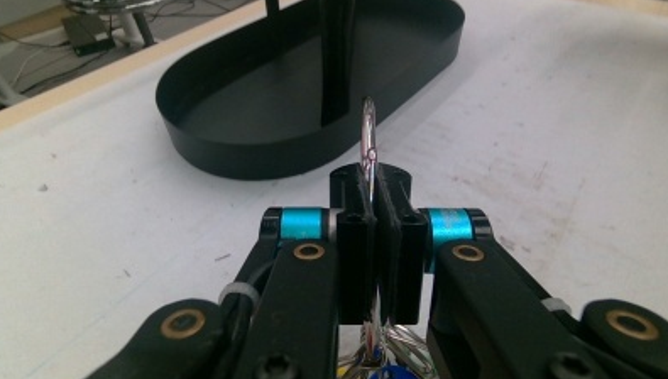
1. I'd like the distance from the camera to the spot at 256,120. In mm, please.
279
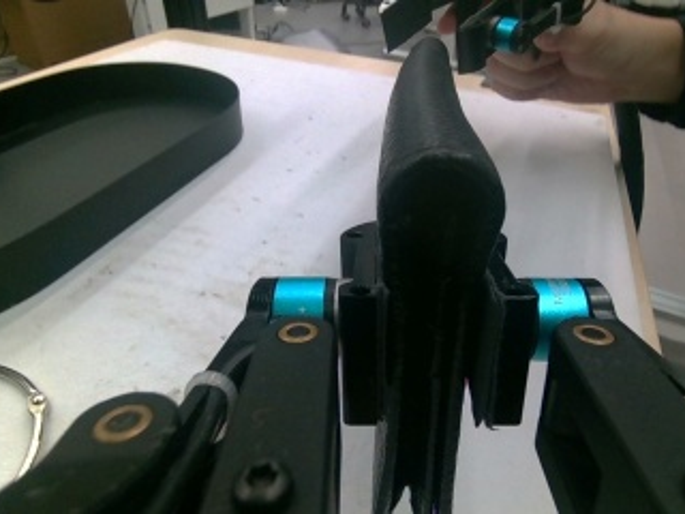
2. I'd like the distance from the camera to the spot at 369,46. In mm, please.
2729
